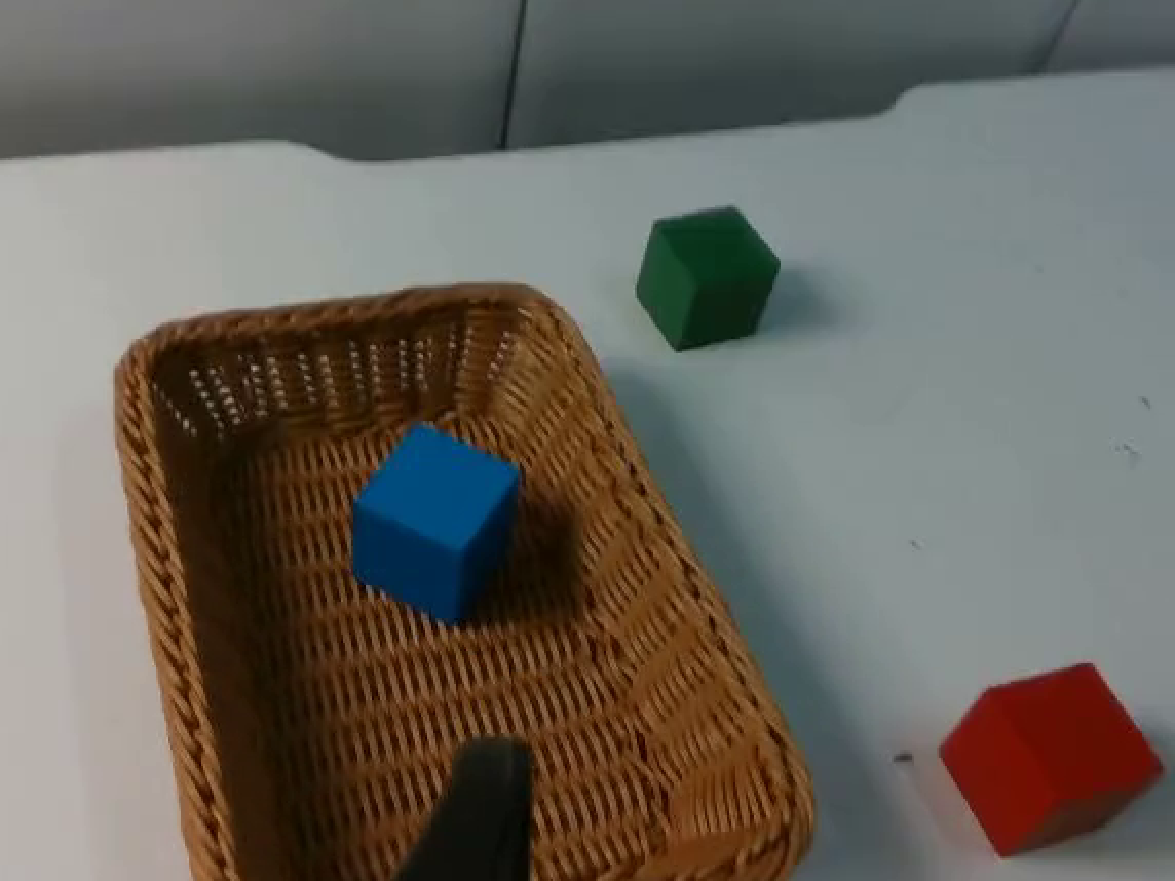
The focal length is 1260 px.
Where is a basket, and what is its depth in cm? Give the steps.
Location: (685, 621)
Endpoints: (157, 669), (703, 573)
Apparent span = sqrt((703 - 157)**2 + (669 - 573)**2) = 554 px
Real span ~ 20.0 cm
Depth = focal length * real span / apparent span = 1260 * 20.0 / 554 = 45.5 cm
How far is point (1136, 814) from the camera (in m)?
0.507
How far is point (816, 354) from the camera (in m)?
0.668
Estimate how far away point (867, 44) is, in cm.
86.0
